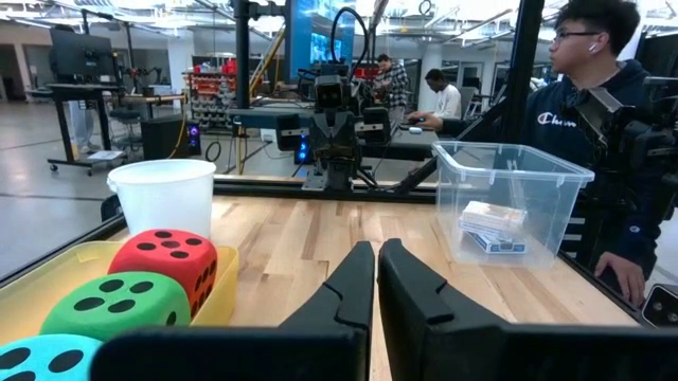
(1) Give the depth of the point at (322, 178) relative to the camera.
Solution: 84 cm
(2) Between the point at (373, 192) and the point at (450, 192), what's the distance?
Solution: 28 cm
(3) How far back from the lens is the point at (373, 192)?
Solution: 79 cm
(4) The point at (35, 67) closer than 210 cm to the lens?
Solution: no
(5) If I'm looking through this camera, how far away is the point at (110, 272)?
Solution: 31 cm
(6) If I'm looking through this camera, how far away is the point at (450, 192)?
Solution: 52 cm
